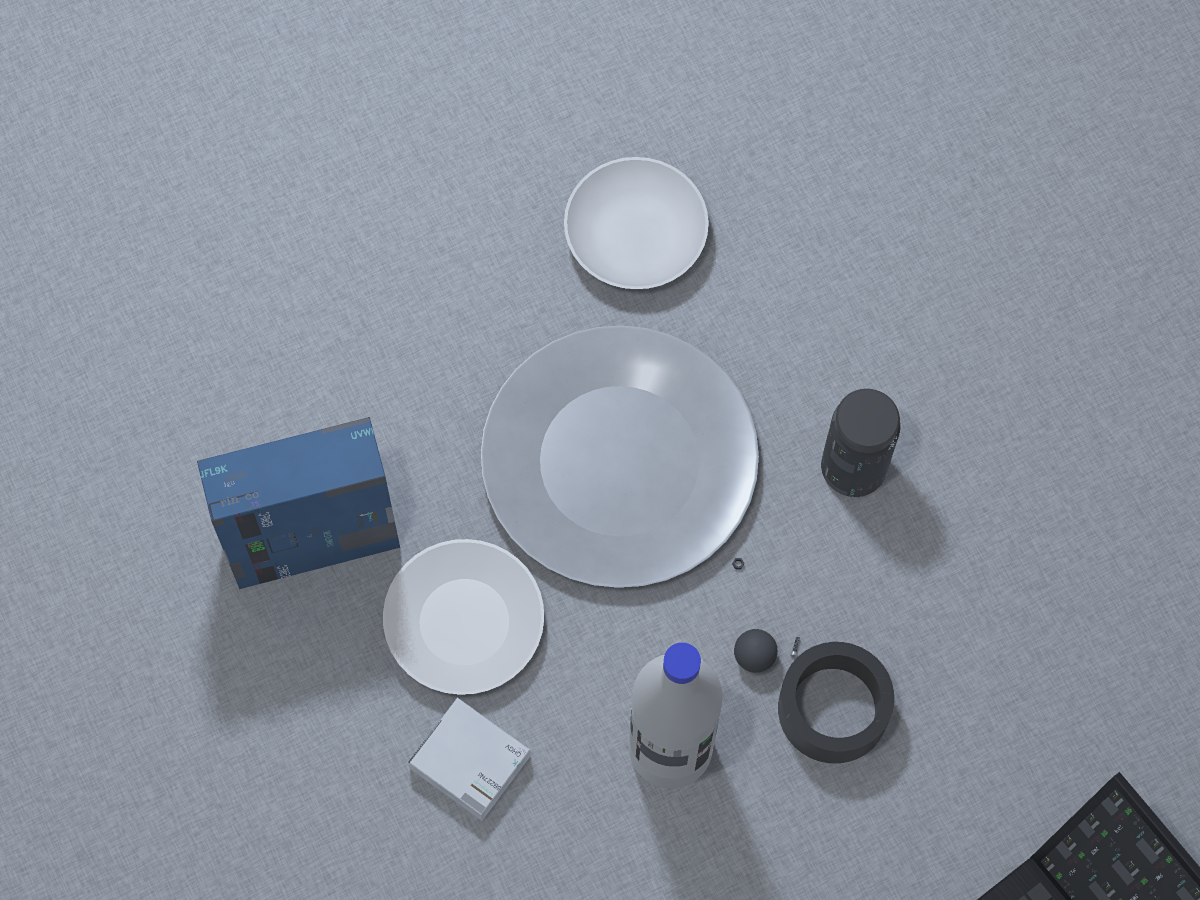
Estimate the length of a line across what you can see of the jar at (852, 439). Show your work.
Real span: about 6.1 cm
Opposite edges: (828, 431), (892, 453)
Apparent span = sqrt((892 - 828)^2 + (453 - 431)^2) = 68 px
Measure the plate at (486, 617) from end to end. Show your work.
Real span: about 14.6 cm
Opposite edges: (383, 617), (543, 617)
Apparent span = 543 - 383 = 160 px
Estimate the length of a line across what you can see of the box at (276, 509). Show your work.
Real span: about 15.2 cm
Opposite edges: (213, 526), (386, 482)
Apparent span = sqrt((386 - 213)^2 + (526 - 482)^2) = 179 px
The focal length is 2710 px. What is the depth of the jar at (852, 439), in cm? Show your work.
Depth = focal length * real span / apparent span = 2710 * 6.1 / 68 = 243.1 cm
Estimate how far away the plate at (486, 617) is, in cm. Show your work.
Depth = focal length * real span / apparent span = 2710 * 14.6 / 160 = 247.3 cm
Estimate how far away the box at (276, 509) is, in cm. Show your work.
Depth = focal length * real span / apparent span = 2710 * 15.2 / 179 = 230.1 cm
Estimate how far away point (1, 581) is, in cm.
250.7
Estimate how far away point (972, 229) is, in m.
2.63
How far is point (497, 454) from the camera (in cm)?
253.4
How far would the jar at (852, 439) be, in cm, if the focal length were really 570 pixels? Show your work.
Depth = focal length * real span / apparent span = 570 * 6.1 / 68 = 51.1 cm
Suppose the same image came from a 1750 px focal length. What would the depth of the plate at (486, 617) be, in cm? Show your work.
Depth = focal length * real span / apparent span = 1750 * 14.6 / 160 = 159.7 cm
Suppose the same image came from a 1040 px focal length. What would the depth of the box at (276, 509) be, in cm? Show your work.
Depth = focal length * real span / apparent span = 1040 * 15.2 / 179 = 88.3 cm
